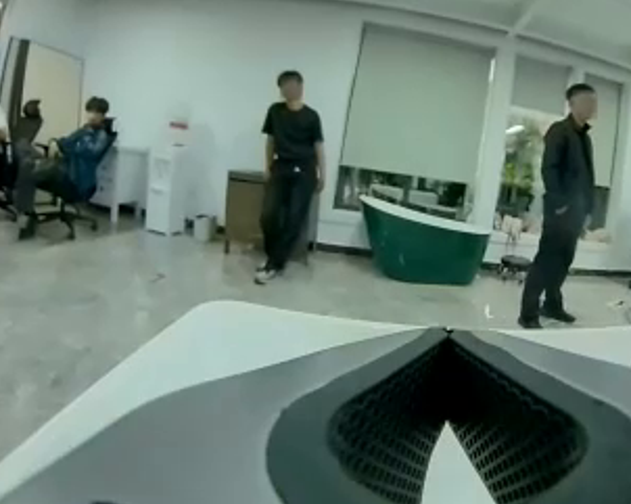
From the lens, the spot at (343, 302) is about 2.33 m away.
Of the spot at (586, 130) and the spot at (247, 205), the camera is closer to the spot at (586, 130).
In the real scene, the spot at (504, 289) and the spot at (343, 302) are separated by 1.50 m, point to point.
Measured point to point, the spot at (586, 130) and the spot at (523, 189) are 1.58 m apart.
